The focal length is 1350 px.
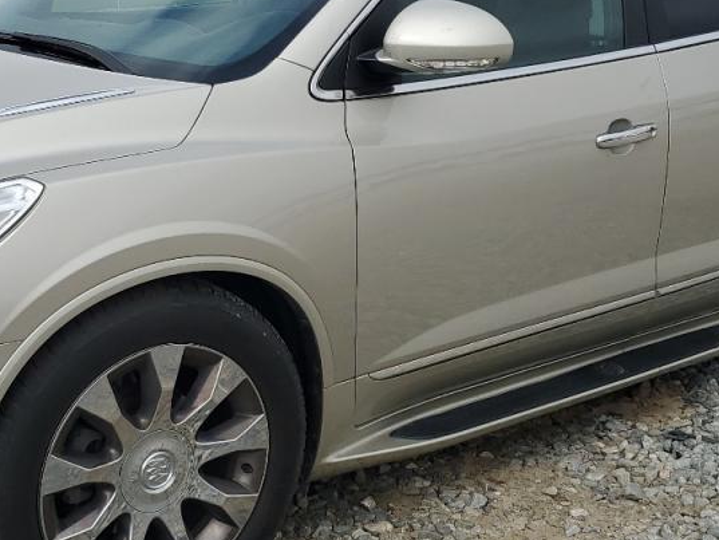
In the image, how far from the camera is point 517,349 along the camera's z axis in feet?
12.7

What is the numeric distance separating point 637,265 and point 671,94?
0.52 metres

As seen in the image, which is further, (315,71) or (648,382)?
(648,382)

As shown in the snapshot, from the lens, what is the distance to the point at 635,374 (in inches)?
166

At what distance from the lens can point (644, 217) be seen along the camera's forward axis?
13.4 feet

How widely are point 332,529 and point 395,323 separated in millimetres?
683

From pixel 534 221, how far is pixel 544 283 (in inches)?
7.8

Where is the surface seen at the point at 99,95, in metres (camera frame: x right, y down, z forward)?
(-0.61, -0.41, 3.14)

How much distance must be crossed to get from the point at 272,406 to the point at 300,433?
134mm

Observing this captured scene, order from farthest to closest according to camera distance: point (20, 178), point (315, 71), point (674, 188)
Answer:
point (674, 188) > point (315, 71) > point (20, 178)

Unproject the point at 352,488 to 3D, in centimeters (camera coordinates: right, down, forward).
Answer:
(-2, 65, 408)

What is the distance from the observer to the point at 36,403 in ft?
9.24

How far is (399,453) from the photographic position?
3.63m

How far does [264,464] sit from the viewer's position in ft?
10.7

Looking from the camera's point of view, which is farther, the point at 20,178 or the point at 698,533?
the point at 698,533

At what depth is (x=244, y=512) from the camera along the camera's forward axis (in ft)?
10.7

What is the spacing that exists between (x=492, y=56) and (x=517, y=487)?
144cm

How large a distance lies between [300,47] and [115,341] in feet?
3.01

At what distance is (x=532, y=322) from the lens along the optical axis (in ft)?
12.7

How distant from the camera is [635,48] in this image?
13.3 ft

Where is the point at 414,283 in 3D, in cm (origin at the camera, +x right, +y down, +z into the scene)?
(14, 3, 353)

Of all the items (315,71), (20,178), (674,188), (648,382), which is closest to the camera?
(20,178)
